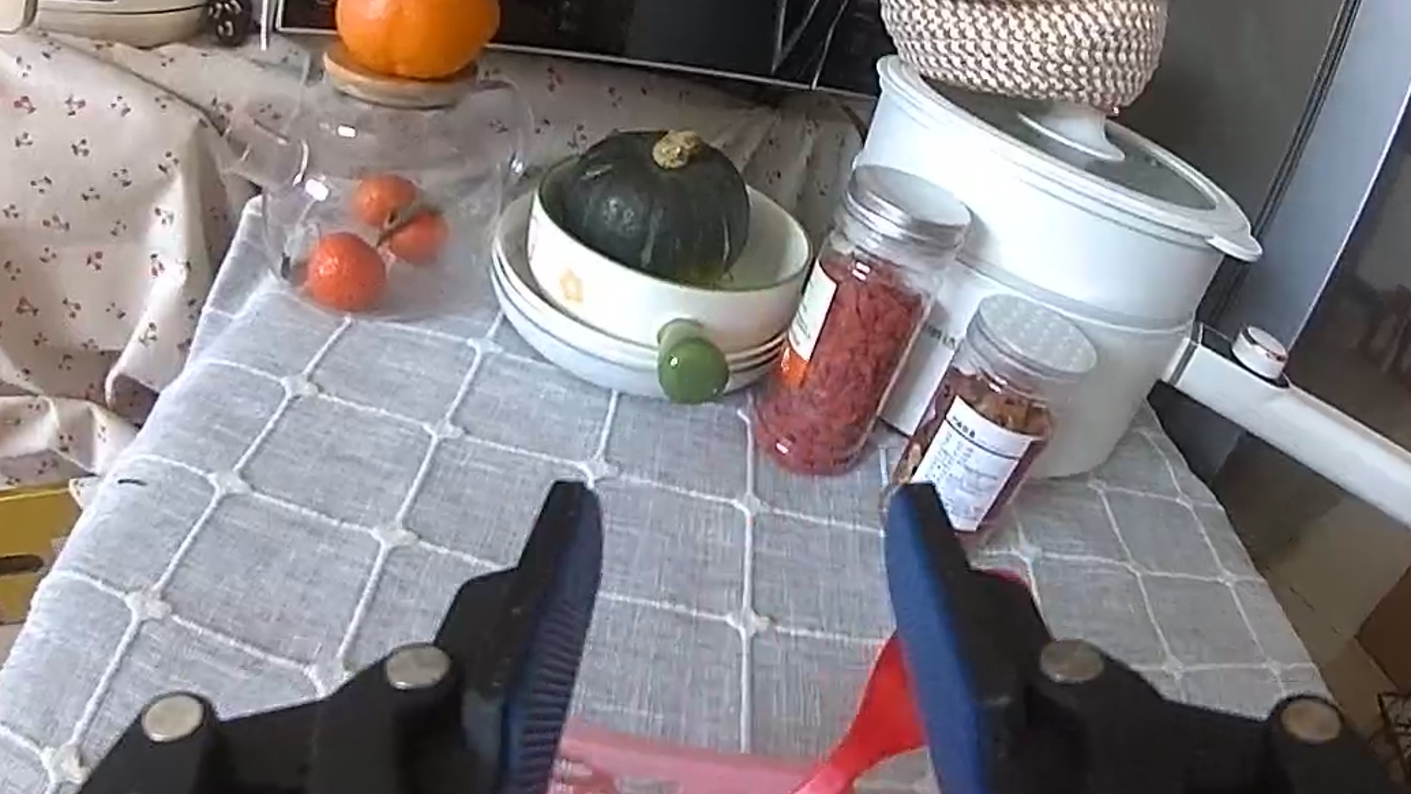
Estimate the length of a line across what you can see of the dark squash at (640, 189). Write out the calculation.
Actual span ≈ 9.6 cm
Edges: (577, 158), (744, 242)
Span in pixels = √((744 - 577)² + (242 - 158)²) = 187 px
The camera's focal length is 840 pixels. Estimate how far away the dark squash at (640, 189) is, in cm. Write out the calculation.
Distance from the camera = focal length · actual span / span in pixels = 840 · 9.6 / 187 = 43.1 cm
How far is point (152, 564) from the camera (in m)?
0.238
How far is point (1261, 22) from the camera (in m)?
0.525
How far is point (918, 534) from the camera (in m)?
0.103
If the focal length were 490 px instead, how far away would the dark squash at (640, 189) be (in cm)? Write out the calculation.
Distance from the camera = focal length · actual span / span in pixels = 490 · 9.6 / 187 = 25.2 cm
